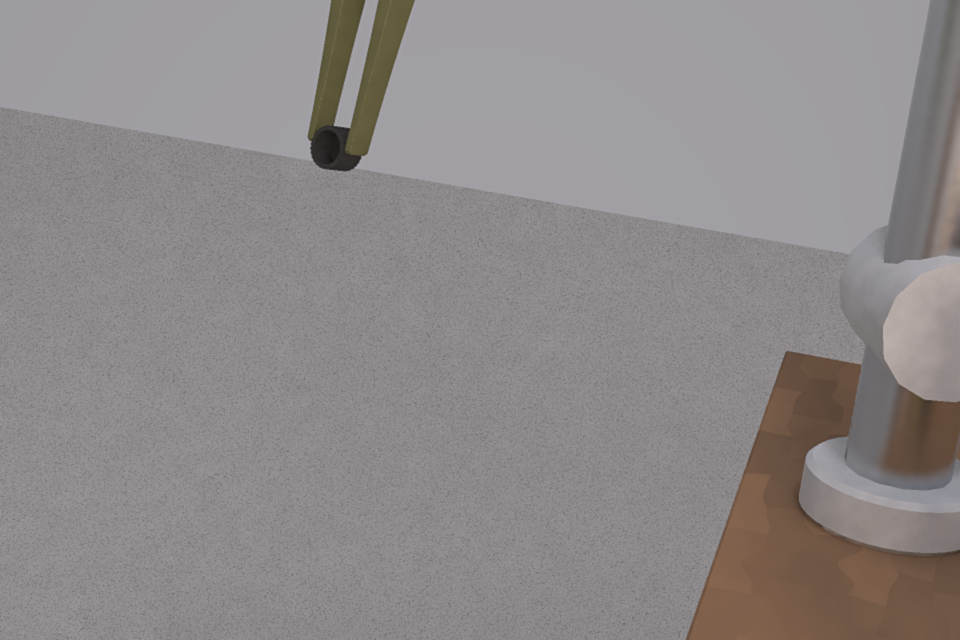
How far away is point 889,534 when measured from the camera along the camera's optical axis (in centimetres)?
110.4

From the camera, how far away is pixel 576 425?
3619 millimetres

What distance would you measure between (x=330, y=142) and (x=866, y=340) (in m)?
0.35

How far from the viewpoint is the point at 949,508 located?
1.10m

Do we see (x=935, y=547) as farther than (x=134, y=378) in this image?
No

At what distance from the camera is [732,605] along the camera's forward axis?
1018 millimetres

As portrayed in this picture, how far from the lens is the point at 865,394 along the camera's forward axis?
112.5 centimetres

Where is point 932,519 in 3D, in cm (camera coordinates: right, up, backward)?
(27.6, -12.2, -110.0)

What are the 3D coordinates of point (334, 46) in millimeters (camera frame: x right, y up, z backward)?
(-84, 159, -1046)

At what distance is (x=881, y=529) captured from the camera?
3.625 feet

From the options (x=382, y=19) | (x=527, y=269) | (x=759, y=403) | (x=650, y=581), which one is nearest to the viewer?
(x=382, y=19)

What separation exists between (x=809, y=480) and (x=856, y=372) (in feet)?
1.03

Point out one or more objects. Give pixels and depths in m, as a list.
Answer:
- cap [332,149]: 1.065 m

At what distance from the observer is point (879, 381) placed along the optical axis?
1.11 metres

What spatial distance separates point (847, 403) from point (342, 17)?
21.12 inches

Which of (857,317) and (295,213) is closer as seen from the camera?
(857,317)

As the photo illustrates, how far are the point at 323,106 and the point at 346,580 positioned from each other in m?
1.89

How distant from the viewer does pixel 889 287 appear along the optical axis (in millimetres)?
1077
